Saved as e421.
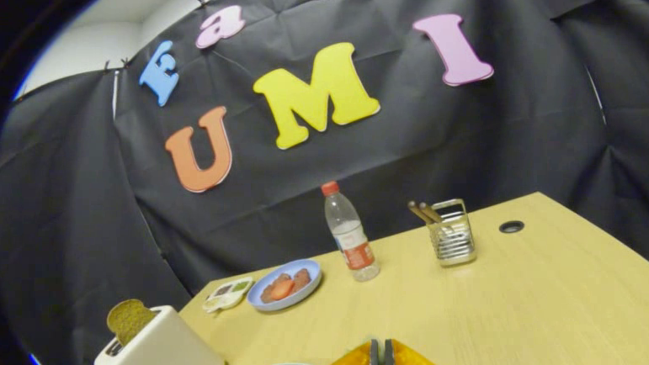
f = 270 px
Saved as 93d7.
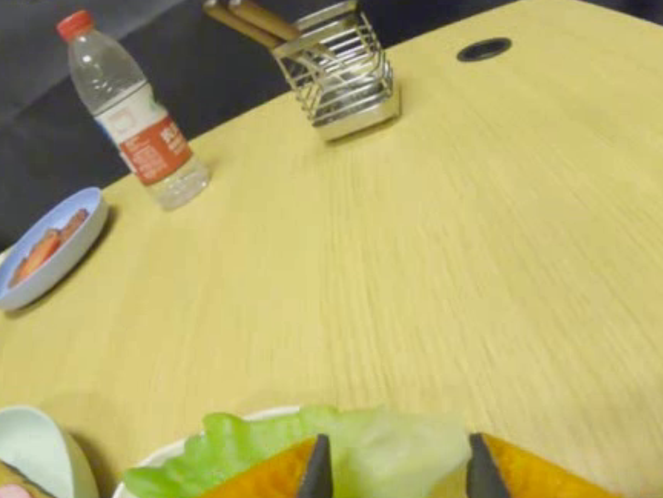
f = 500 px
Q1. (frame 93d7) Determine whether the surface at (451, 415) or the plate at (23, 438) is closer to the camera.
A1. the surface at (451, 415)

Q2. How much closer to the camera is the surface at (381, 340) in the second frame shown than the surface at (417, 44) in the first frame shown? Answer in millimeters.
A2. 504 mm

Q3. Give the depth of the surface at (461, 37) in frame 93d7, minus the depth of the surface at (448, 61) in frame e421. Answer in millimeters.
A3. -180 mm

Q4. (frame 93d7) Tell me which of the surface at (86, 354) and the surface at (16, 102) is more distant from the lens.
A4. the surface at (16, 102)

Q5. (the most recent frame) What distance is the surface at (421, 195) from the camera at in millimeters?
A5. approx. 300 mm

